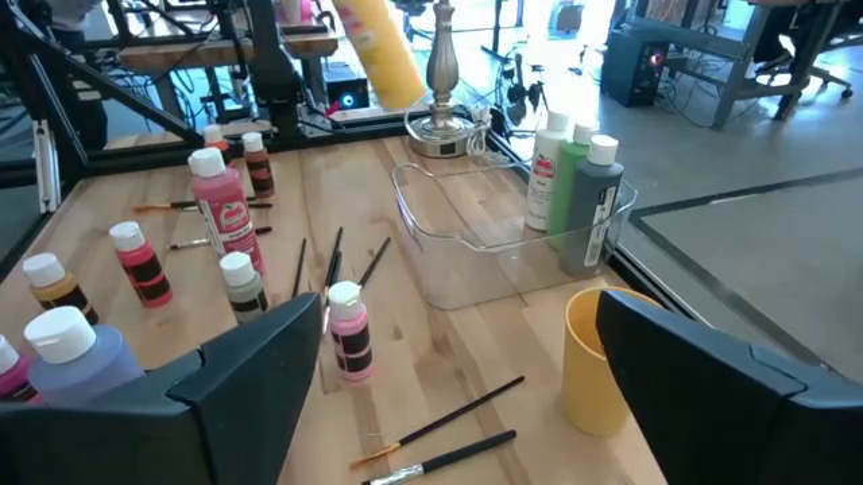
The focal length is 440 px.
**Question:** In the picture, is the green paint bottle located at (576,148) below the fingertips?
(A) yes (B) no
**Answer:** B

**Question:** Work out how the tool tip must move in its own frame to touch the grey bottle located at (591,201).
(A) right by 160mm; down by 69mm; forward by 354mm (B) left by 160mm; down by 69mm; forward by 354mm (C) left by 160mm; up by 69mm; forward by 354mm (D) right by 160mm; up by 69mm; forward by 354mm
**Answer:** A

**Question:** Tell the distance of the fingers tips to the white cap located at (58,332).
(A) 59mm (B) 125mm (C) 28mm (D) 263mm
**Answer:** D

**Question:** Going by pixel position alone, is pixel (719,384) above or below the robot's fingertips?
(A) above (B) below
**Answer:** B

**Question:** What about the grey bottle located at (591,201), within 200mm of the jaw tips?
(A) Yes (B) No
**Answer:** B

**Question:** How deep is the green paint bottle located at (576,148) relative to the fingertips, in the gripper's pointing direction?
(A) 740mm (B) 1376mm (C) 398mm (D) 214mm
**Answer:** C

